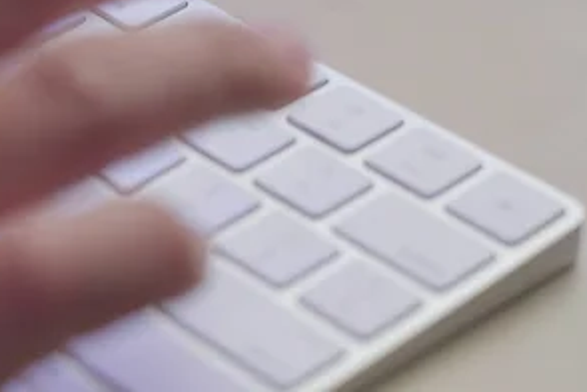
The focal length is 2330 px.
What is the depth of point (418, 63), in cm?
40.9
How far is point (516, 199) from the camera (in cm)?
36.4
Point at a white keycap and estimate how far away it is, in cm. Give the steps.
Position in the image: (414, 241)
Endpoints: (348, 215), (482, 267)
Span in pixels = √((482 − 348)² + (267 − 215)²) = 144 px
Real span ≈ 2.2 cm
Distance = focal length × real span ÷ span in pixels = 2330 × 2.2 ÷ 144 = 35.6 cm
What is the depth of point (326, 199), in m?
0.37
